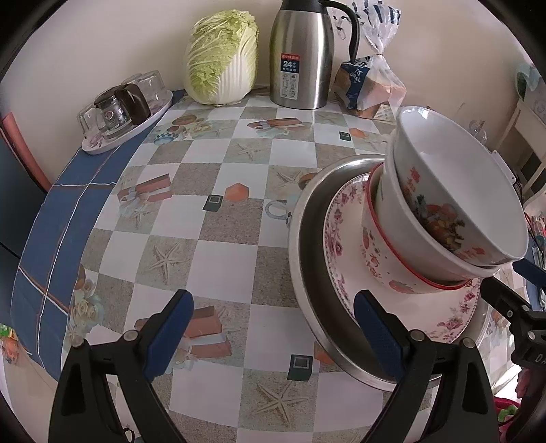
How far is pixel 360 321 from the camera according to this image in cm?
9.7

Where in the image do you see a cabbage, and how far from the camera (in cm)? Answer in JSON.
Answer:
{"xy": [222, 57], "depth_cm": 25.7}

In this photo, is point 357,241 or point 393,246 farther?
point 357,241

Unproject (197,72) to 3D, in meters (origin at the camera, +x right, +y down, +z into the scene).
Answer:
(-0.133, -0.291, 0.273)

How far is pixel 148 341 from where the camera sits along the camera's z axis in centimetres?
6.3

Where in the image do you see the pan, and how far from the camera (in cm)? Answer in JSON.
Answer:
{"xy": [307, 258], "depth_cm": 14.9}

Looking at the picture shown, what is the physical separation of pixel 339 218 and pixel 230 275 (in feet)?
0.382

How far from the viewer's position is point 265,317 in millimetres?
181

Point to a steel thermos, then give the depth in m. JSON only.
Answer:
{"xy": [300, 57], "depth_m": 0.271}

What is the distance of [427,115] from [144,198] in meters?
0.325

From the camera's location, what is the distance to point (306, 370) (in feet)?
0.509

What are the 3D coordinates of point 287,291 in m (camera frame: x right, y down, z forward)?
(0.015, 0.054, 0.194)

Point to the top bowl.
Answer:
(454, 190)

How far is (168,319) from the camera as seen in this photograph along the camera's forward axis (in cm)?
7.9

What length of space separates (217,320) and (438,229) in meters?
0.184

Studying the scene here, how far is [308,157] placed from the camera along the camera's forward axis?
0.285 meters

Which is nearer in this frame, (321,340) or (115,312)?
(321,340)

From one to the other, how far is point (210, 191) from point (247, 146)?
100 millimetres

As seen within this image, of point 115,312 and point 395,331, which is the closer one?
point 395,331

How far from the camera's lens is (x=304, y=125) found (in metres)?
0.327

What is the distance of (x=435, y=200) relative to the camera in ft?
0.217
